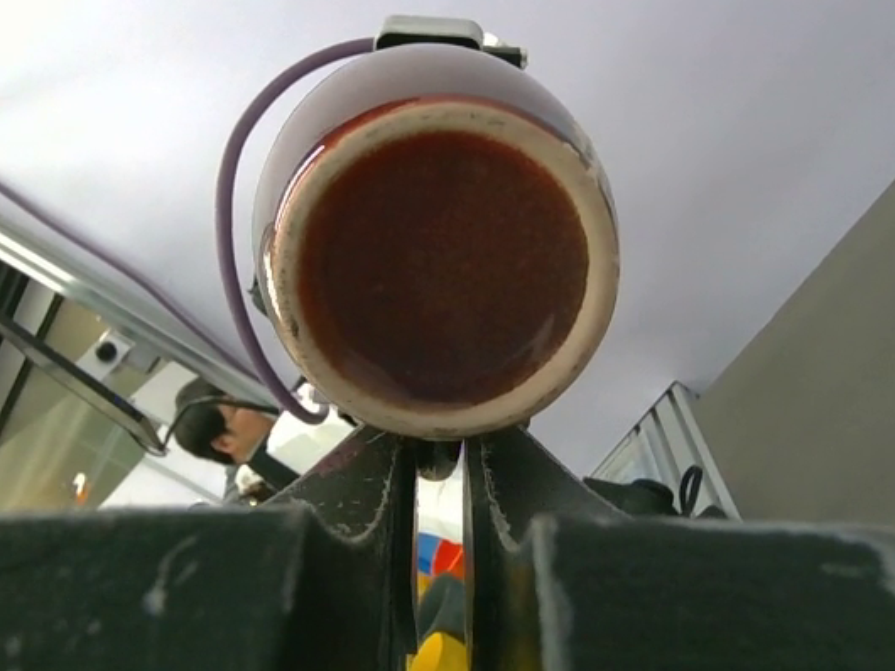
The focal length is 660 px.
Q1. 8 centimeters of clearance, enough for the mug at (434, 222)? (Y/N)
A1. Y

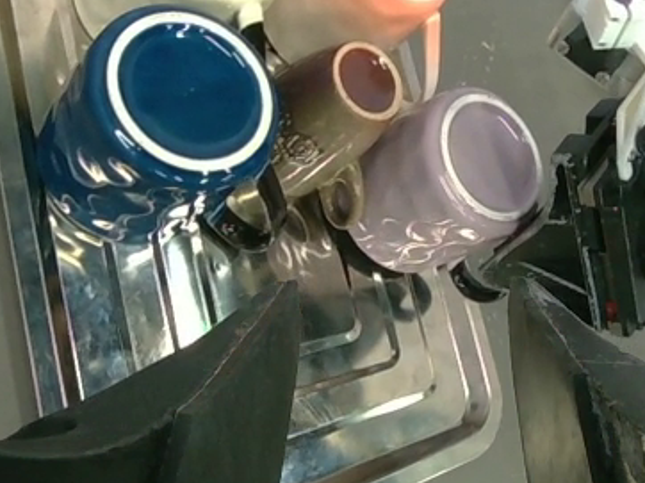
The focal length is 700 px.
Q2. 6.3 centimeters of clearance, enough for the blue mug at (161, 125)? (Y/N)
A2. N

